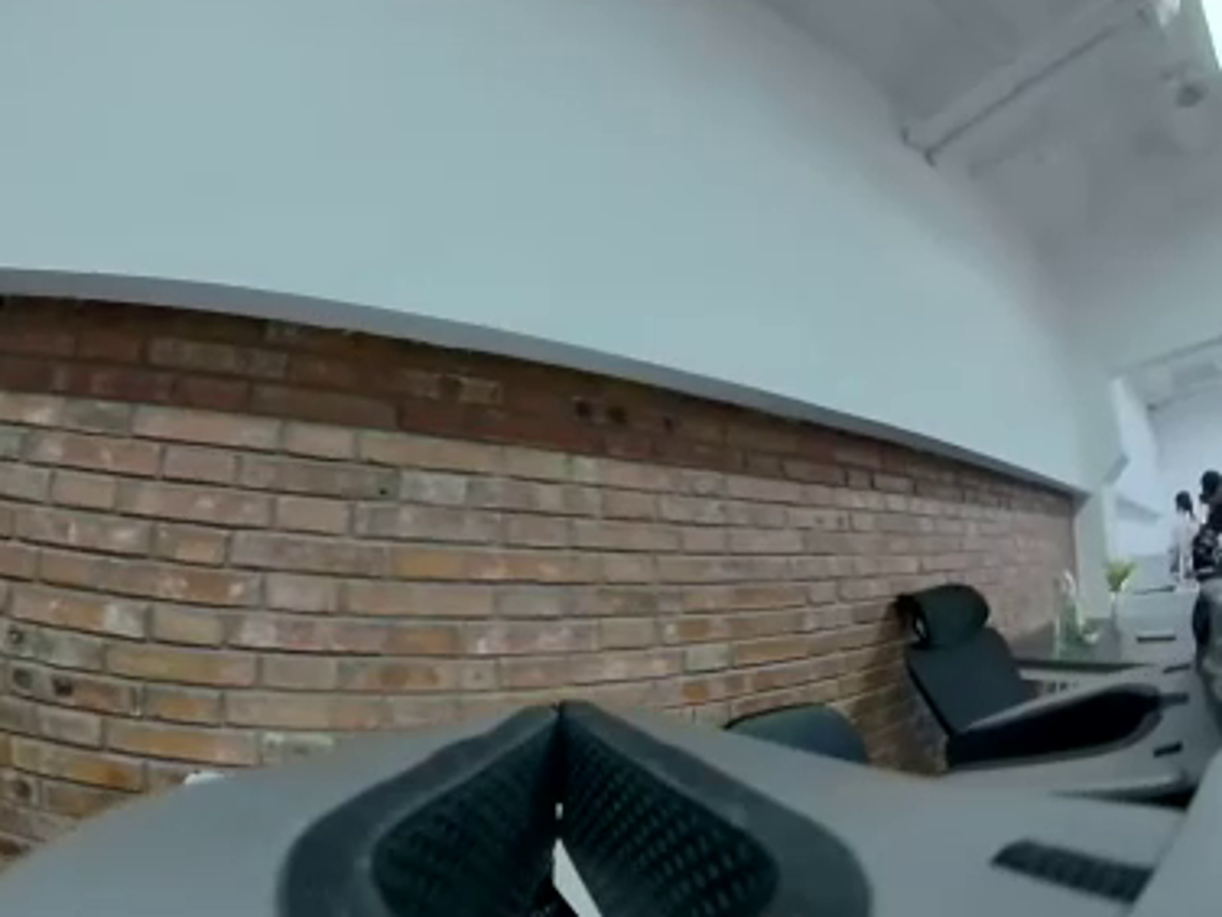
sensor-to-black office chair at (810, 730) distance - 87.7 cm
